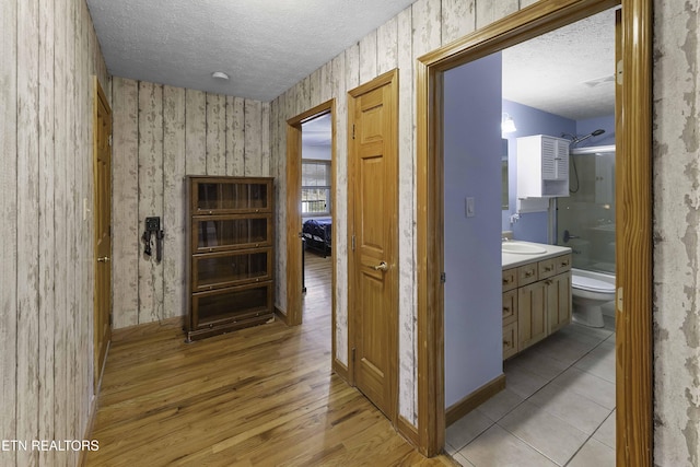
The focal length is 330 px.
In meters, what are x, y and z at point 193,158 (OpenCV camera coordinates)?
(-1.61, -0.77, 3.44)

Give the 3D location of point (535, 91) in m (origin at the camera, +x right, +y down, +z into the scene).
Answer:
(1.84, -1.41, 3.32)

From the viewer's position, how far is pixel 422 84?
1.70m

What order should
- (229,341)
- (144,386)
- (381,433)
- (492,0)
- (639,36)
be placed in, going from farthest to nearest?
(229,341) → (144,386) → (381,433) → (492,0) → (639,36)

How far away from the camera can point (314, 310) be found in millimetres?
4008

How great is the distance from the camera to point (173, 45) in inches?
93.0

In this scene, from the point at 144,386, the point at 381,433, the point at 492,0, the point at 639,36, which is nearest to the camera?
the point at 639,36

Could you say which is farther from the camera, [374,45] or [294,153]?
[294,153]

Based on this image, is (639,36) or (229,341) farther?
(229,341)

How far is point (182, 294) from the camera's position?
3.47 metres

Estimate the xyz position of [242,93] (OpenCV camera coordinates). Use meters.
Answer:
(-1.11, -1.44, 3.45)

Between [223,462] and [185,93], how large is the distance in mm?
3212

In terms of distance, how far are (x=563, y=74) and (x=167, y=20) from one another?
3104 millimetres

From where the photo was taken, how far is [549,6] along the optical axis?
1.19 meters

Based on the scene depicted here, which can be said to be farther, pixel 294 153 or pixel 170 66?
pixel 294 153

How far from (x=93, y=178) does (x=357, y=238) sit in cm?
170

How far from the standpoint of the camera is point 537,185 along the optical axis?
142 inches

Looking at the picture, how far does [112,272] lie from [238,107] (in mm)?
2074

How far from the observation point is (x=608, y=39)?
7.63ft

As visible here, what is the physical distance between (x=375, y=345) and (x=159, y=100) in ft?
9.95

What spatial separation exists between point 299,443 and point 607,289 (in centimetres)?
314

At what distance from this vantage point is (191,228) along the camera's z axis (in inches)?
123

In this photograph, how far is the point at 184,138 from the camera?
3.38 meters
